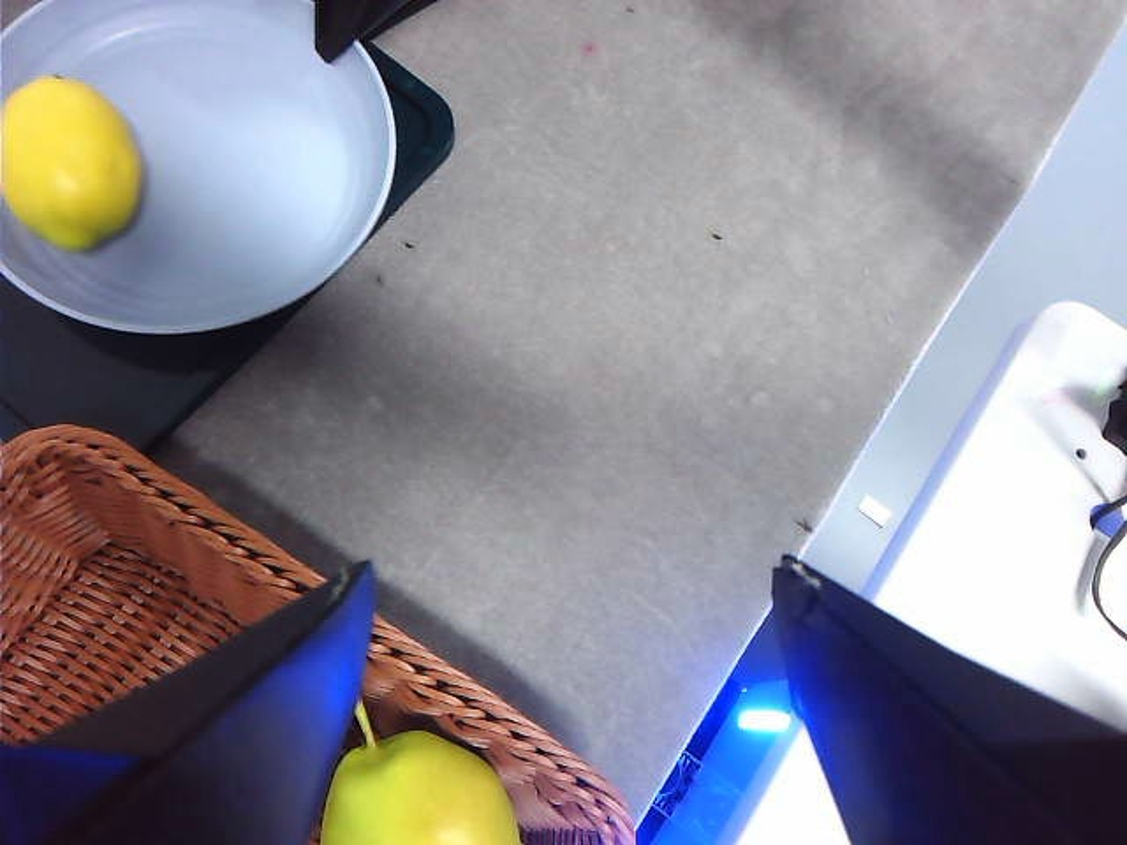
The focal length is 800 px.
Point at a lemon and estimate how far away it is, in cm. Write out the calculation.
Location: (73, 161)
Opposite edges: (71, 80), (71, 250)
Size in the image = 250 - 80 = 170 px
Real size ≈ 7.6 cm
Distance from the camera = focal length × real size / size in the image = 800 × 7.6 / 170 = 35.8 cm
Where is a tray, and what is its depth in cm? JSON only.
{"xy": [73, 379], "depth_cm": 37.8}
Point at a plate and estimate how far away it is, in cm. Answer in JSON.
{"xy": [265, 157], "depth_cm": 42.0}
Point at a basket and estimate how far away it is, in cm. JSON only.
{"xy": [124, 580], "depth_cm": 35.8}
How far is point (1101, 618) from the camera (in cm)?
39.9
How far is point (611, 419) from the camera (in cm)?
40.8
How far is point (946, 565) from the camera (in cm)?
39.9
